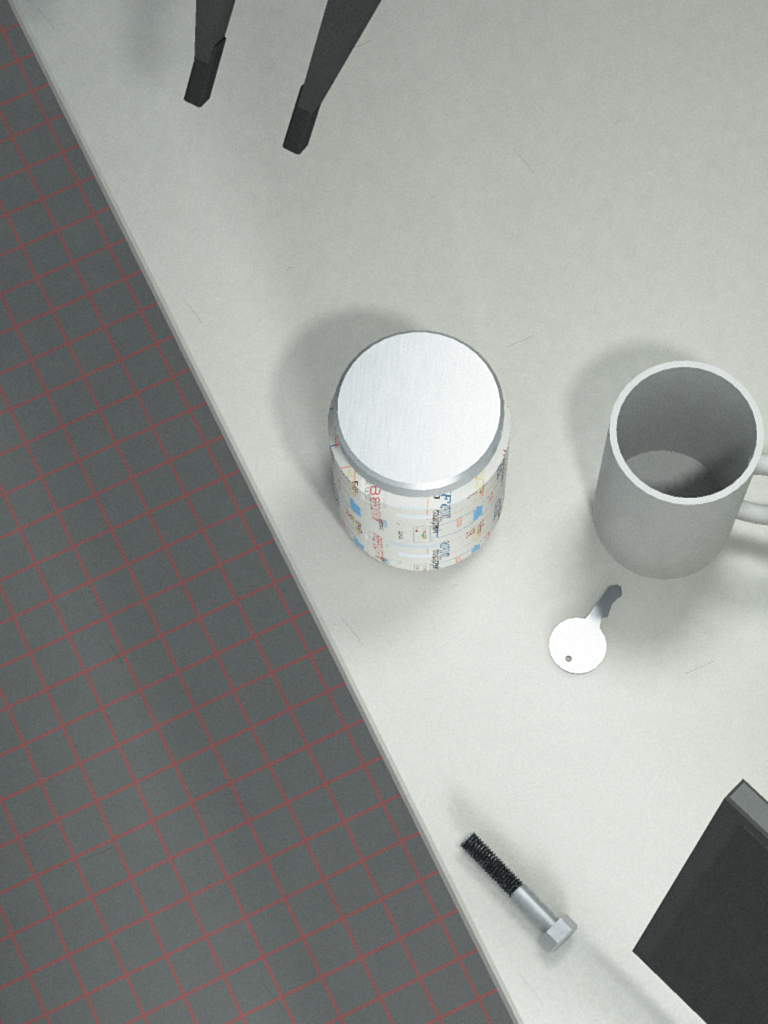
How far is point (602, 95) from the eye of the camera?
46.50 inches

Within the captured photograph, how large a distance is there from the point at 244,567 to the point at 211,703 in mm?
124

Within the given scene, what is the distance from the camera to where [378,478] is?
0.992 meters

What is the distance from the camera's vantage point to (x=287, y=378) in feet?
3.717

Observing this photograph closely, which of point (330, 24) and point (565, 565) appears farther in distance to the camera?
point (565, 565)

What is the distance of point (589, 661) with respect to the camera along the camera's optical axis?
3.540ft

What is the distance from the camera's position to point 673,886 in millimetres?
784

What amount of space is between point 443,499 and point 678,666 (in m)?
0.159

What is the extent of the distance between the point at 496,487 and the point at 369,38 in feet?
0.960

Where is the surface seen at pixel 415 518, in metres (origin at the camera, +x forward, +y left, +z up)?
(1.018, -0.014, -0.003)

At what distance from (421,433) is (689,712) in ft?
0.651

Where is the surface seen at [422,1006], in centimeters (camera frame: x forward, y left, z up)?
(183.9, -3.1, -40.4)

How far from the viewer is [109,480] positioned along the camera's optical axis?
1993 mm

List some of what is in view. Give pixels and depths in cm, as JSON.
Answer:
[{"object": "jar", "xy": [419, 449], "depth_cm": 99.5}, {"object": "bolt", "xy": [521, 895], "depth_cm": 103.4}]

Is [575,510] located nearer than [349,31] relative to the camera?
No

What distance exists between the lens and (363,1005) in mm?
1840

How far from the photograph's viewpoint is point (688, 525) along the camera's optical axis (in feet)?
3.337
